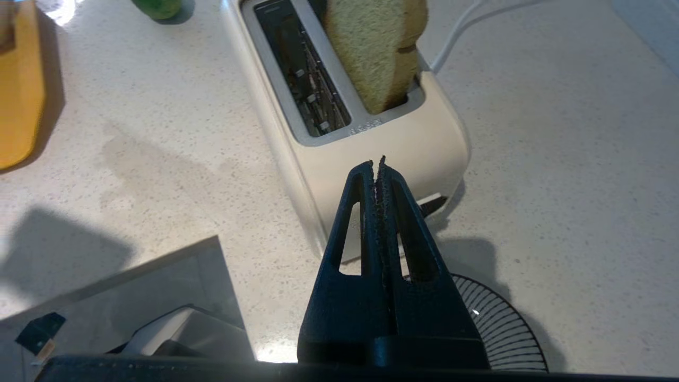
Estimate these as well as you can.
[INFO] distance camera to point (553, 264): 13.7 in
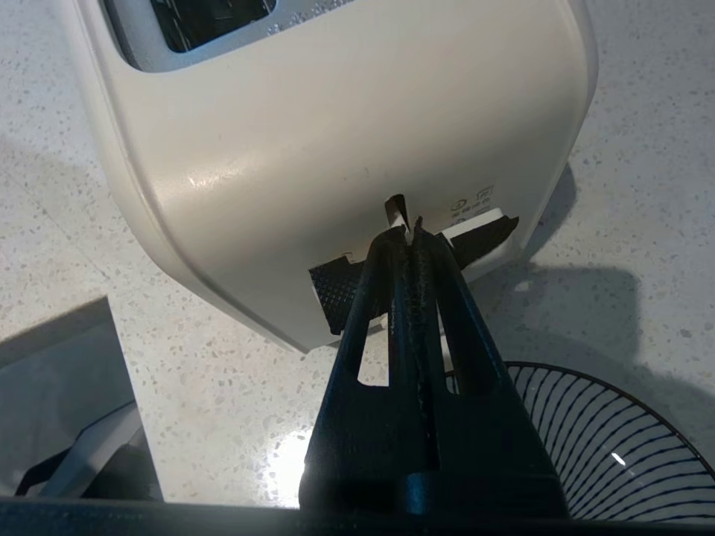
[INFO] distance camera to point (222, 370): 10.3 in
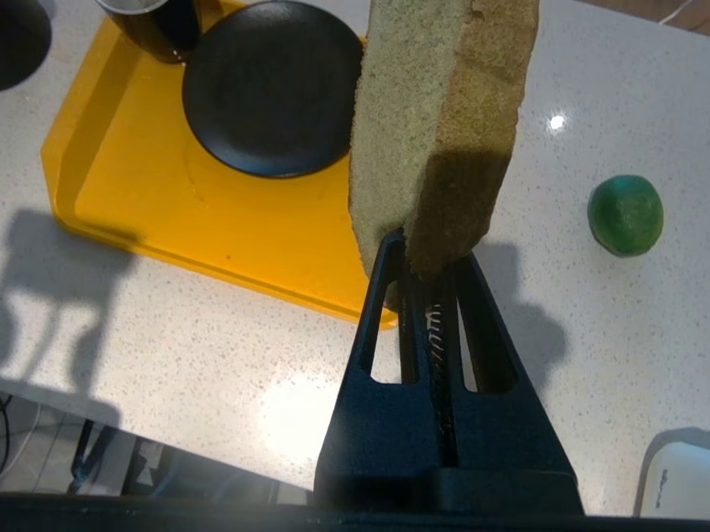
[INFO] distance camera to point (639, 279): 18.2 in
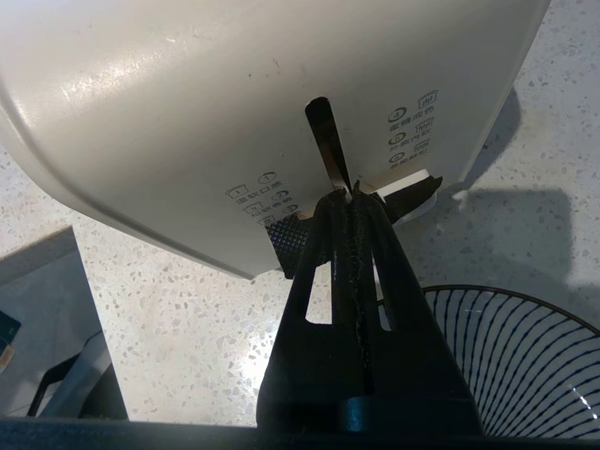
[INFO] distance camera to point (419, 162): 5.1 in
